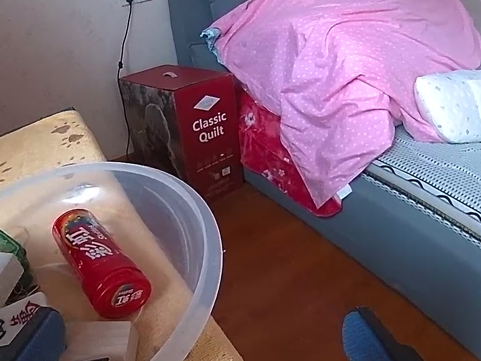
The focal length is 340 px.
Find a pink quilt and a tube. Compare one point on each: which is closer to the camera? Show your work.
Pink quilt: pixel (348, 40), depth ~ 84.9 cm
Tube: pixel (98, 260), depth ~ 18.6 cm
Comparison: 18.6 < 84.9
Closer to the camera: tube
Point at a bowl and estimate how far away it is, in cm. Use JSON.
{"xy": [197, 263], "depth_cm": 18.1}
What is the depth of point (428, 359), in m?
0.76
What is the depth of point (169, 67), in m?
1.52
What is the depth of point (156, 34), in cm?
155.3
